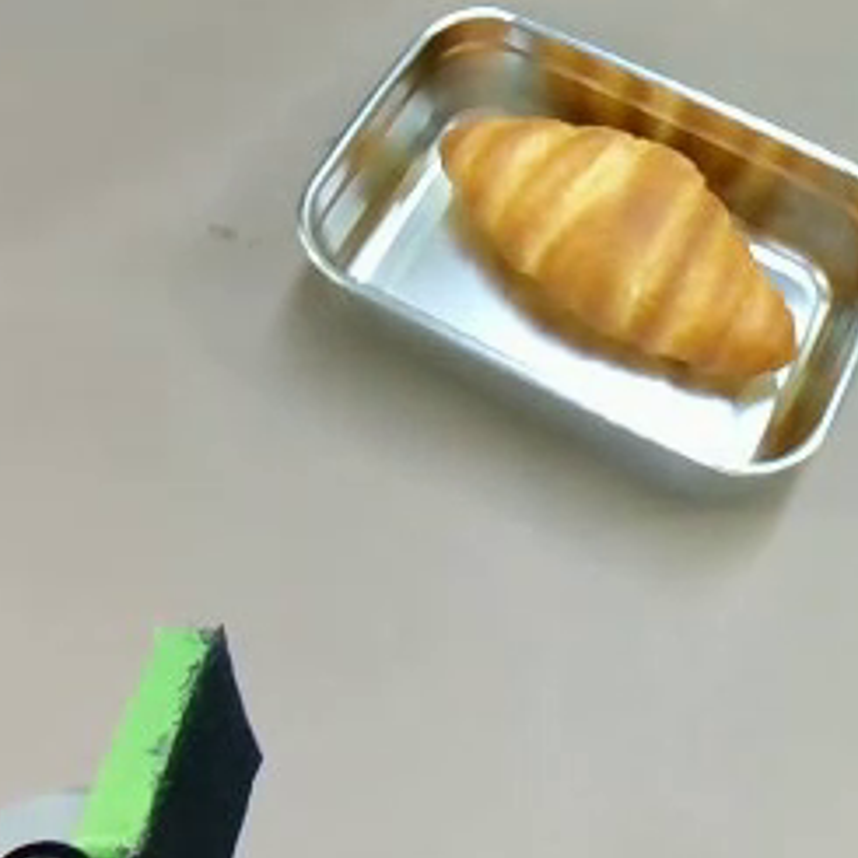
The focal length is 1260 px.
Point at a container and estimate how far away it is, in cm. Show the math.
Position in the image: (821, 222)
Endpoints: (355, 117), (856, 367)
Size in pixels = sqrt((856 - 355)^2 + (367 - 117)^2) = 560 px
Physical size: about 20.0 cm
Depth = focal length * physical size / size in pixels = 1260 * 20.0 / 560 = 45.0 cm
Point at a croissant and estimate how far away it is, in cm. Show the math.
Position in the image: (618, 239)
Endpoints: (441, 148), (789, 322)
Size in pixels = sqrt((789 - 441)^2 + (322 - 148)^2) = 389 px
Physical size: about 14.3 cm
Depth = focal length * physical size / size in pixels = 1260 * 14.3 / 389 = 46.3 cm
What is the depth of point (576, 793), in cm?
38.6
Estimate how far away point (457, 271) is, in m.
0.47
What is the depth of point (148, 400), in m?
0.43
